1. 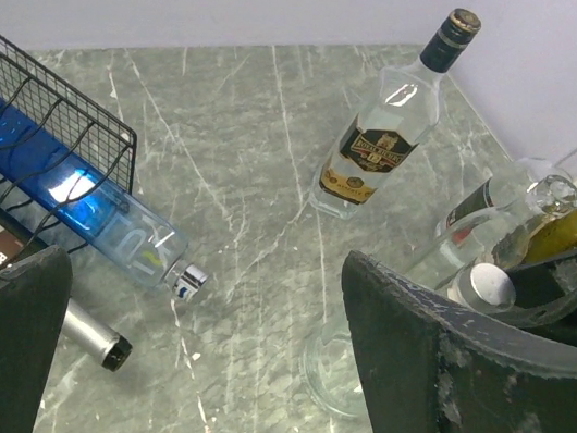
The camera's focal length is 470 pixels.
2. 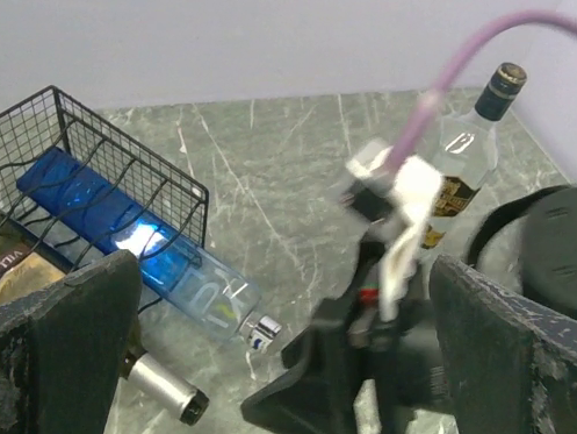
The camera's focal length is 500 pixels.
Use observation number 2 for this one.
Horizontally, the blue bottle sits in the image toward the left.
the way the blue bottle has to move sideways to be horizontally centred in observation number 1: right.
